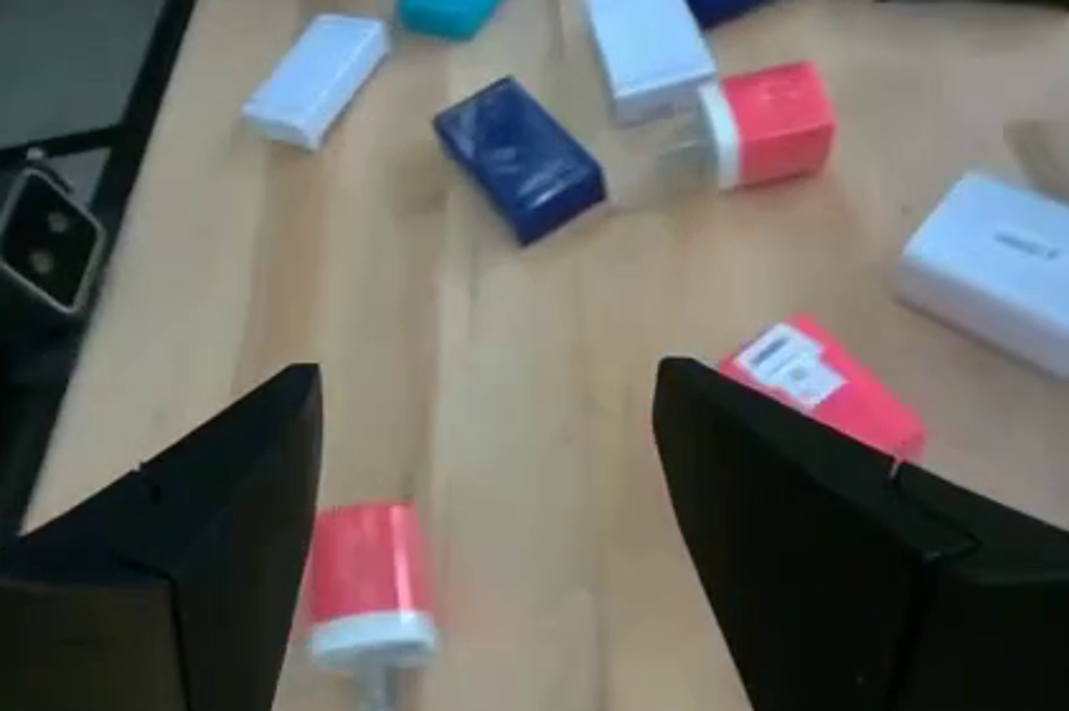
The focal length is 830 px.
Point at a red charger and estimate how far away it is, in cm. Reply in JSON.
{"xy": [770, 118], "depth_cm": 24.4}
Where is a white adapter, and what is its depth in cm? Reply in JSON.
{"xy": [641, 19], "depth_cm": 30.1}
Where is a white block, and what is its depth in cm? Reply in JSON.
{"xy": [1029, 270], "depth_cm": 19.9}
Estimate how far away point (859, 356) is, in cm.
22.2
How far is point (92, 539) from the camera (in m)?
0.06
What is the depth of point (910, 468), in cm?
7.2
